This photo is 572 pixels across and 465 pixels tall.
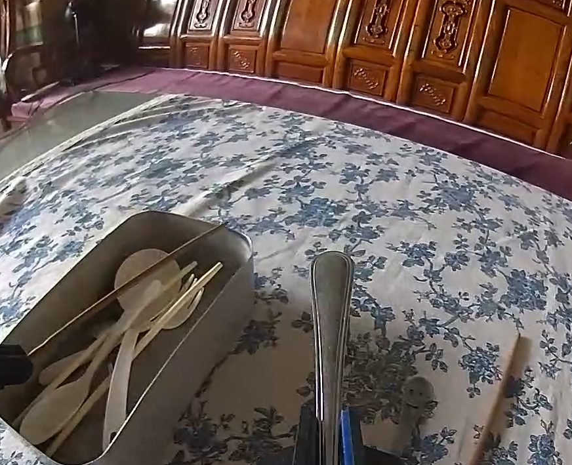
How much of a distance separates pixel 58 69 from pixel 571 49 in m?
1.910

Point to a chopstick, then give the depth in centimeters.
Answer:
(500, 398), 24.8 centimeters

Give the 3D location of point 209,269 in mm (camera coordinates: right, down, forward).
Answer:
(-62, 29, 322)

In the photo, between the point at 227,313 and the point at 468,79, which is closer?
the point at 227,313

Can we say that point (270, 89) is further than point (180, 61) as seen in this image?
No

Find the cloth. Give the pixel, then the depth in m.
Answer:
(560, 338), 0.296 m

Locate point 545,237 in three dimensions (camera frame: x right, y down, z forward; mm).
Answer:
(319, -8, 430)

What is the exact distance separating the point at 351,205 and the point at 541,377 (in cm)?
26.9

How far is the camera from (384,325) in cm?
30.6

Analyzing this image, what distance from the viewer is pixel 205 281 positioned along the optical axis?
0.969 feet

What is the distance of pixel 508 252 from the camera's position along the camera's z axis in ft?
1.302

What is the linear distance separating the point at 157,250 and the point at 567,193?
0.895 metres

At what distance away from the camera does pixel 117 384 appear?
228mm

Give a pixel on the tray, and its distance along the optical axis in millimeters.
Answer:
[199,350], 241 millimeters

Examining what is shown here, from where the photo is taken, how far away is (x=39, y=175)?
0.535 metres

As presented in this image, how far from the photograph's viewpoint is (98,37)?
157.1 cm

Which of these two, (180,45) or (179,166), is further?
(180,45)

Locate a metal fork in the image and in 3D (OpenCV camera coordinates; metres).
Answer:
(330,338), at (0.016, 0.038, 0.141)

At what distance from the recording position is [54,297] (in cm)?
25.9

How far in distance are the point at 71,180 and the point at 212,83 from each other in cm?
90.4

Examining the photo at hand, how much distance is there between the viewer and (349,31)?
3.972 feet
